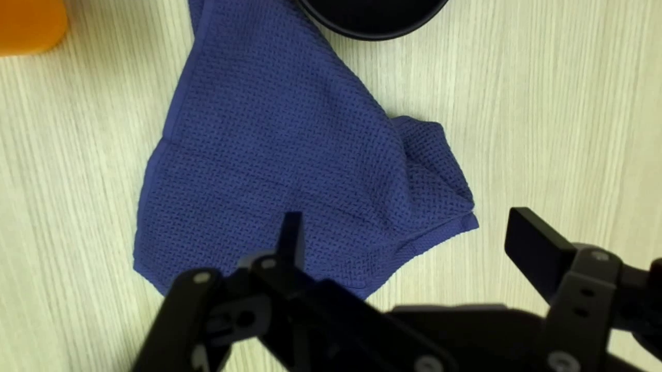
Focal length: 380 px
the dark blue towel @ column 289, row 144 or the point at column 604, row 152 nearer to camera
The dark blue towel @ column 289, row 144, by the look of it.
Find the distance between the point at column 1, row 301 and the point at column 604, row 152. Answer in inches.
Looks like 22.0 in.
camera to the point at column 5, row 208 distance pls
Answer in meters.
I'd estimate 0.302 m.
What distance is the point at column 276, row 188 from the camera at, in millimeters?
It's 280 mm away.
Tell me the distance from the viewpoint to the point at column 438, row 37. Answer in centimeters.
It's about 31.3 cm away.
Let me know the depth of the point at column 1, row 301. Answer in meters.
Somewhere near 0.320 m.
